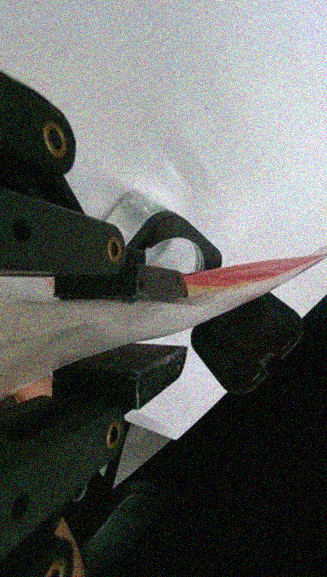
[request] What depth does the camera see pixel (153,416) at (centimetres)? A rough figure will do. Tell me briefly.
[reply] I'd estimate 44 centimeters.
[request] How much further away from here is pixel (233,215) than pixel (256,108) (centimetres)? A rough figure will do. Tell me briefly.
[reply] 5 centimeters, approximately.
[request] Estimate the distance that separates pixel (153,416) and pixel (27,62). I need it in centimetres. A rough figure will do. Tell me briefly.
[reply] About 42 centimeters.
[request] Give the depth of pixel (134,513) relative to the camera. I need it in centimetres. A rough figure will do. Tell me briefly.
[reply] That's 37 centimeters.
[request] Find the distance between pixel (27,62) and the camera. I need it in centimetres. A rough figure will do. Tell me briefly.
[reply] Approximately 20 centimeters.
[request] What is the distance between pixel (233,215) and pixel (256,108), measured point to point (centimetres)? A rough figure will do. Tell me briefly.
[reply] ~10 centimeters
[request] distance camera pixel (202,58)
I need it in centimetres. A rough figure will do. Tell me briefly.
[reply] Close to 24 centimeters.
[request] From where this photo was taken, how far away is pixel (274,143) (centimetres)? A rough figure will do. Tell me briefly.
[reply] Approximately 30 centimeters.
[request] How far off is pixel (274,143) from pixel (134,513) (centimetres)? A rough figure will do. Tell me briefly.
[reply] Approximately 45 centimeters.
